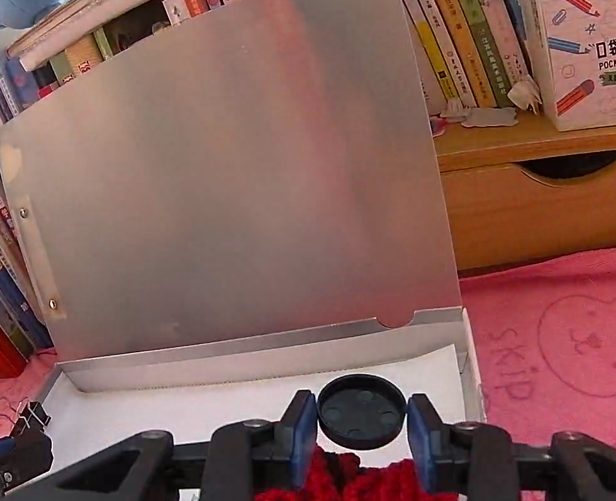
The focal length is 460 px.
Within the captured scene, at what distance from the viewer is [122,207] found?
29.5cm

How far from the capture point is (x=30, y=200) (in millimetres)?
311

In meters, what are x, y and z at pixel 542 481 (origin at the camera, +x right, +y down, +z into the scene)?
(0.046, 0.045, 0.076)

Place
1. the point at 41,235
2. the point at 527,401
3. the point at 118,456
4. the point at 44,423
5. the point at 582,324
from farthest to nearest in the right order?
the point at 41,235
the point at 44,423
the point at 582,324
the point at 527,401
the point at 118,456

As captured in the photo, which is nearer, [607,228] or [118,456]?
[118,456]

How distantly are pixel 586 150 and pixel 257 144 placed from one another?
0.19 metres

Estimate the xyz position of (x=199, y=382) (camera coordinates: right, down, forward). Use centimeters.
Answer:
(-7.1, 8.3, 28.8)

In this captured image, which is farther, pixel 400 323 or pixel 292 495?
pixel 400 323

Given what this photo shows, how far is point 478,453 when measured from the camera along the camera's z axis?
0.08m

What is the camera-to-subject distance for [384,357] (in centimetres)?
25.1

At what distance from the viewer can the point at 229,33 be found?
239 mm

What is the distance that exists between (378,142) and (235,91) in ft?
0.28

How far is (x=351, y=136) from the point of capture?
0.785 feet

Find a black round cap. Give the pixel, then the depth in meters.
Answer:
(361, 411), 0.121 meters

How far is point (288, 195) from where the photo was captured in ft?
0.85

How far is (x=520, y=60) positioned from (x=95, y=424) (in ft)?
1.26

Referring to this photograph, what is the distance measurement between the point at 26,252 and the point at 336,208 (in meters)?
0.25

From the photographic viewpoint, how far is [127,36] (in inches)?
11.04
